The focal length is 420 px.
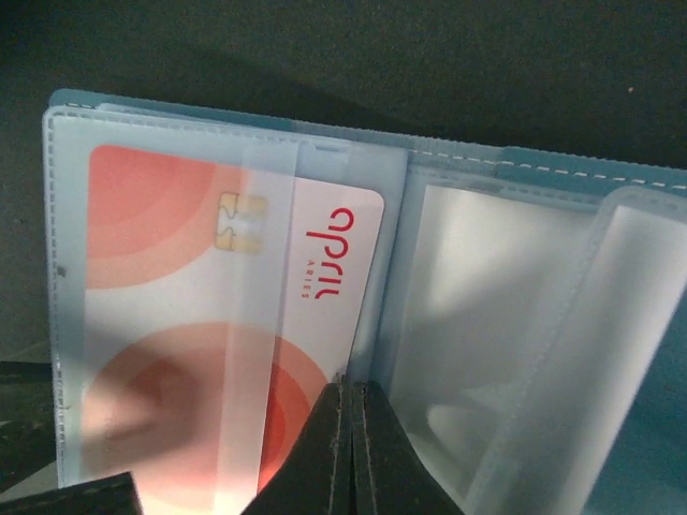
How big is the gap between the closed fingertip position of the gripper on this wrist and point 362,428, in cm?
2.6

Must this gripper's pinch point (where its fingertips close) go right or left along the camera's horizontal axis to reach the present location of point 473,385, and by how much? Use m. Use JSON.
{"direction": "right", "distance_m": 0.023}

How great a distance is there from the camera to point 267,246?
8.2 cm

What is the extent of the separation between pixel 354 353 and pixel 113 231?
0.06 metres

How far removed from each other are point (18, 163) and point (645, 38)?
149 millimetres

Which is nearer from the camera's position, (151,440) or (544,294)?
(544,294)

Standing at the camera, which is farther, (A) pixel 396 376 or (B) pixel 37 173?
(B) pixel 37 173

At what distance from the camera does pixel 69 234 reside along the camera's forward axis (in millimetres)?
83

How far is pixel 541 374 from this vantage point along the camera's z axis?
7.1cm

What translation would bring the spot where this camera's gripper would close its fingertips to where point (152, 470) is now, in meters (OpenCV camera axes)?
(-0.046, 0.015, 0.000)

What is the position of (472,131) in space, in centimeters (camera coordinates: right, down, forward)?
(2.7, -2.6, 8.4)

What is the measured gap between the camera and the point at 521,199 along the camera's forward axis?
72mm

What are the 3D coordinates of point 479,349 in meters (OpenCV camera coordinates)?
(0.026, 0.017, 0.078)

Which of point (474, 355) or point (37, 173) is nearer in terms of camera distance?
point (474, 355)

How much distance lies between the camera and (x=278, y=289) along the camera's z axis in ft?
0.28

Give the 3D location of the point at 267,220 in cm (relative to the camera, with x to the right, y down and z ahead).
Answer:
(-1.4, -0.7, 8.0)

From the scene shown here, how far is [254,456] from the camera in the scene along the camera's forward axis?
94 millimetres

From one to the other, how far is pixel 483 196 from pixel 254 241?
1.70 inches

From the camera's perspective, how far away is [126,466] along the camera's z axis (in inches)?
3.76

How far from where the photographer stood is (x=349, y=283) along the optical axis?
0.08 metres

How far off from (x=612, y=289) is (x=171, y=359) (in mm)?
83

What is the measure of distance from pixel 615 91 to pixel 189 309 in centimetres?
9.2

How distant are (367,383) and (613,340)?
0.148 feet

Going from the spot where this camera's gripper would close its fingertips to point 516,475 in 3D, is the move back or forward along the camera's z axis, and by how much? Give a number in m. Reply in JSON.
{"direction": "back", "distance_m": 0.019}

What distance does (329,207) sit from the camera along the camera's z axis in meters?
0.08
